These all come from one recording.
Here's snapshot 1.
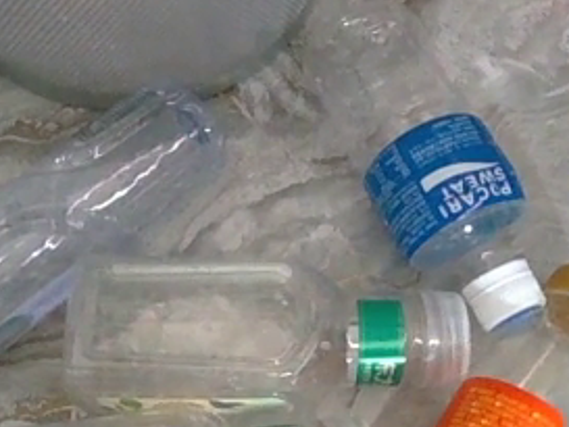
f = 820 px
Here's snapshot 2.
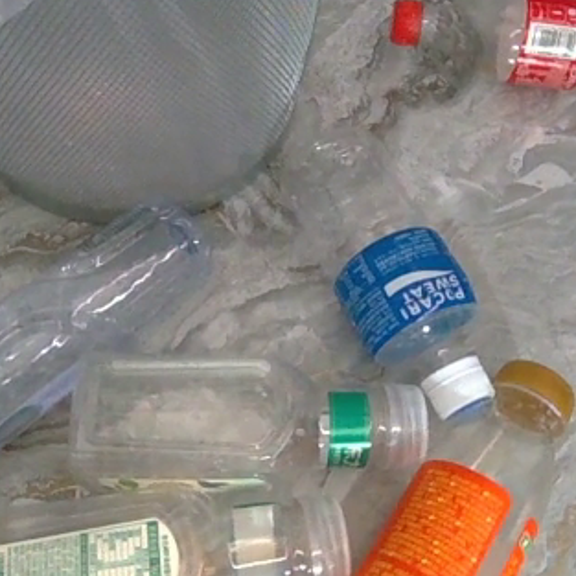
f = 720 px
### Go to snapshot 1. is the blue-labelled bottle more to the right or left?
right

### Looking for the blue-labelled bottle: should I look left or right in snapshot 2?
right

